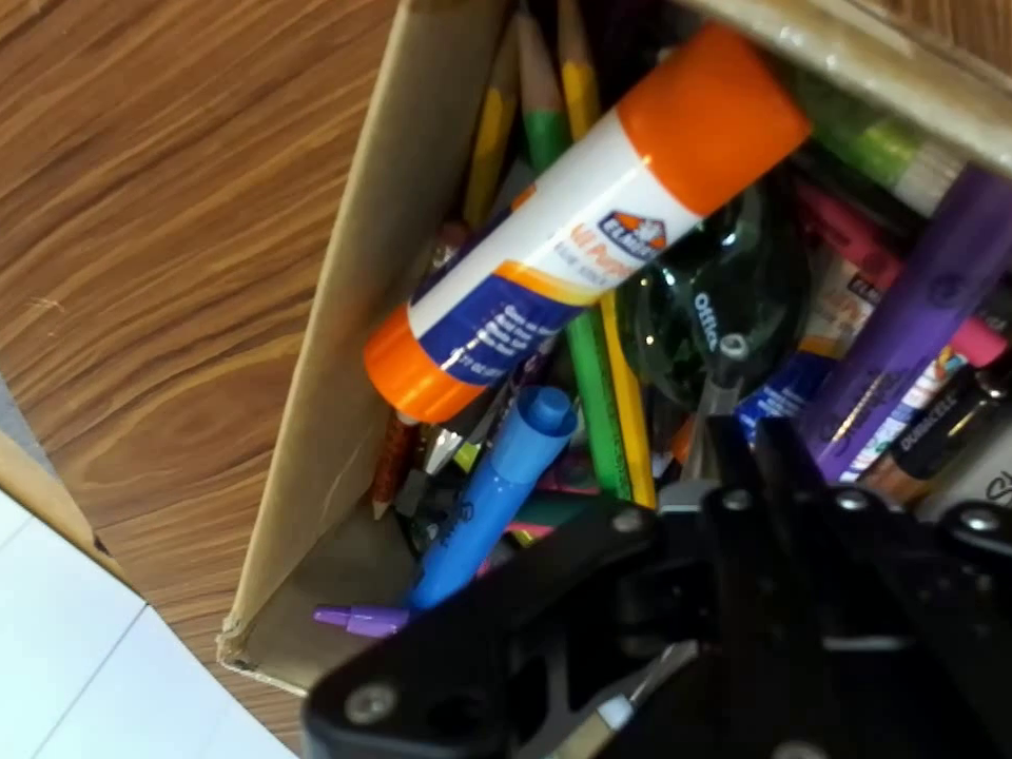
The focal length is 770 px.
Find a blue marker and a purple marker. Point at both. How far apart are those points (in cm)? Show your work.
Blue marker: pixel (536, 430), depth ≈ 19.7 cm
Purple marker: pixel (990, 214), depth ≈ 15.1 cm
Difference across the image ≈ 10.3 cm
Depth difference = 19.7 - 15.1 = 4.6 cm
Total distance = √(difference across the image² + depth difference²) = √(10.3² + 4.6²) = 11.3 cm
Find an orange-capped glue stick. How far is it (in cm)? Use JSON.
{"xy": [704, 124], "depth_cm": 13.0}
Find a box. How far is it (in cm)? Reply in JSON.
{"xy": [325, 555], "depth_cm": 26.5}
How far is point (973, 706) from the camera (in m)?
0.077
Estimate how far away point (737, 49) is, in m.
0.126
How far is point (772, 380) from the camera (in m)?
0.200
